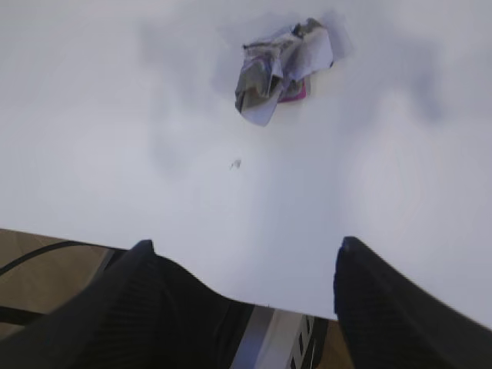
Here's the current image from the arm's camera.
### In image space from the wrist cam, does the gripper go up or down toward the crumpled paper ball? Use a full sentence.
From the wrist cam's viewpoint, getting the tool on the crumpled paper ball means going up.

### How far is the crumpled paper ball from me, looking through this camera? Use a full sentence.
The z-distance from the camera to the crumpled paper ball is 18.2 cm.

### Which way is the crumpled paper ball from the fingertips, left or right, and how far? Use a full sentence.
Lining my fingers up with the crumpled paper ball takes a sideways move of 1.8 cm right.

